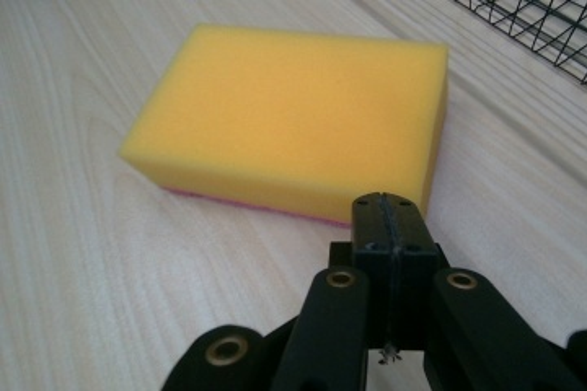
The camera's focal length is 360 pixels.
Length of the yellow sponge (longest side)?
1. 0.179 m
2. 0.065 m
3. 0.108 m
3.
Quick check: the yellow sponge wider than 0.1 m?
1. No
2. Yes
1.
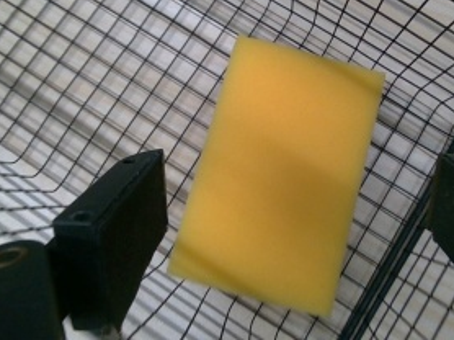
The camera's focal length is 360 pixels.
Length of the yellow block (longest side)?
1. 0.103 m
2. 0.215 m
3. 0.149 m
1.
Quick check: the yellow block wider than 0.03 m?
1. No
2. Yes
2.
